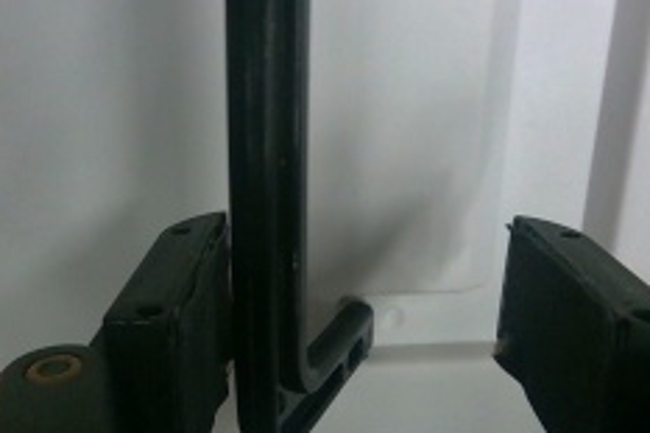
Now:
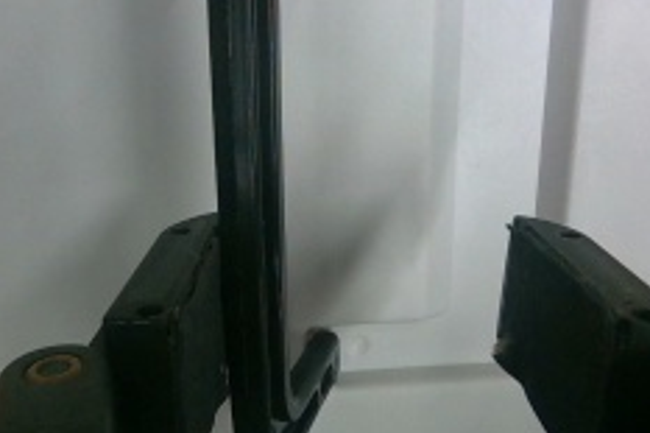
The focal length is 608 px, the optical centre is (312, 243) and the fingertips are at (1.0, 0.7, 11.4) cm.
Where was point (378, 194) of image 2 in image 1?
[419, 162]
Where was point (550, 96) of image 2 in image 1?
[615, 50]
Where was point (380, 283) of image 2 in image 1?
[419, 252]
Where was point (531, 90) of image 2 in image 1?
[594, 43]
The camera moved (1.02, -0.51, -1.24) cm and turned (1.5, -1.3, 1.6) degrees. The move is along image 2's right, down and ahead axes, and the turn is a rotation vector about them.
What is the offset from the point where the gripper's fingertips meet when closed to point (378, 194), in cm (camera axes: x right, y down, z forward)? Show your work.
Same point in image 1: (419, 162)
Lens distortion: small
Corrected for the turn = (419, 162) rotated by (-1.5, 1.3, -1.6) degrees = (431, 175)
Shift in x = 431 - 378 = 53 px
Pixels from centre = 431 - 312 = 119 px
Depth = (focal length * move right - pixels from centre * move ahead) / shift = (608 * 1.02 - 119 * (-1.24)) / 53 = (620.16 - (-147.56)) / 53 = 767.72 / 53 = 14.5 cm
Right of the camera = (x - centre x) * depth / focal length = (378 - 312) * 14.5 / 608 = 1.6 cm
Down from the camera = (y - centre y) * depth / focal length = (194 - 243) * 14.5 / 608 = -1.2 cm
Offset = (right, down, depth) - fingertips = (1.6, -1.2, 14.5) - (1.0, 0.7, 11.4) = (0.6, -1.9, 3.1) cm
Would the fingertips close on that exact spot? no
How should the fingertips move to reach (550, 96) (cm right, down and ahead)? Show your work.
Same point in image 1: (615, 50)
Lens distortion: small
Corrected for the turn = (615, 50) rotated by (-1.5, 1.3, -1.6) degrees = (625, 57)
Shift in x = 625 - 550 = 75 px
Pixels from centre = 625 - 312 = 313 px
Depth = (focal length * move right - pixels from centre * move ahead) / shift = (608 * 1.02 - 313 * (-1.24)) / 75 = (620.16 - (-388.12)) / 75 = 1008.28 / 75 = 13.4 cm
Right of the camera = (x - centre x) * depth / focal length = (550 - 312) * 13.4 / 608 = 5.2 cm
Down from the camera = (y - centre y) * depth / focal length = (96 - 243) * 13.4 / 608 = -3.2 cm
Offset = (right, down, depth) - fingertips = (5.2, -3.2, 13.4) - (1.0, 0.7, 11.4) = (4.2, -3.9, 2.0) cm
Would the fingertips close on that exact spot? no
